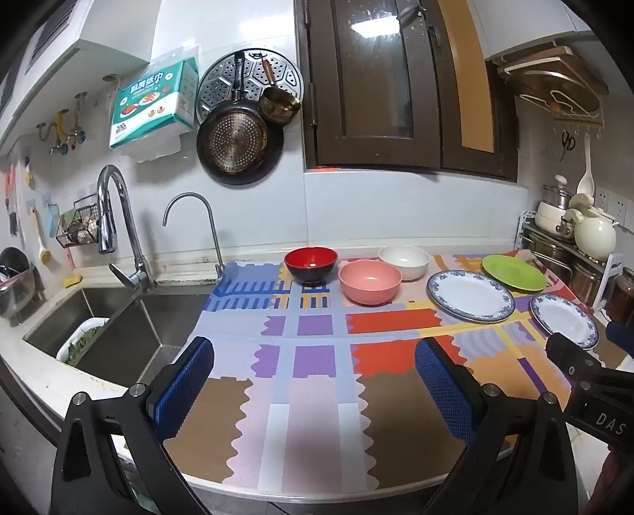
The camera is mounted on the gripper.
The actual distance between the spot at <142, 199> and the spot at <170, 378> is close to 71.0 cm.
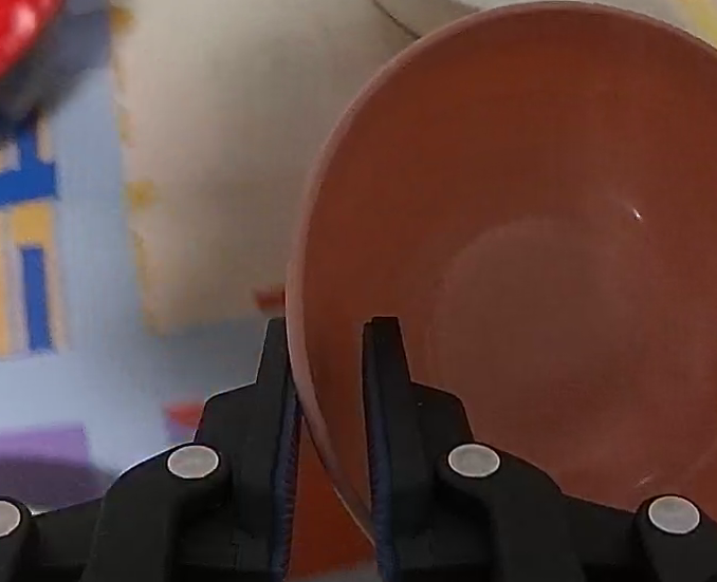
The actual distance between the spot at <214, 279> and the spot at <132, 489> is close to 13.4 cm.
